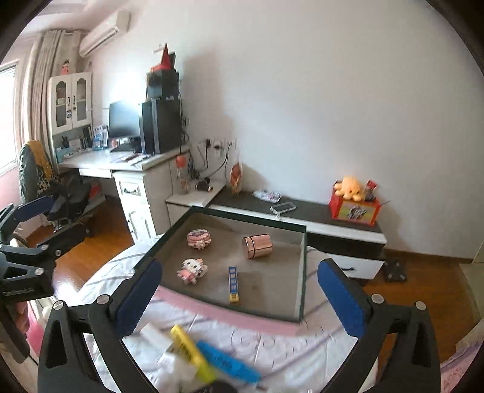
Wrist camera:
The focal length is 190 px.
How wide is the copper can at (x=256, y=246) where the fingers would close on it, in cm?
5.5 cm wide.
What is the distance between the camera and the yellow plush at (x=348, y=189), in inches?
About 38.4 in from the camera.
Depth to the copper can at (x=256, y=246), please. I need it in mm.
Maybe 353 mm.
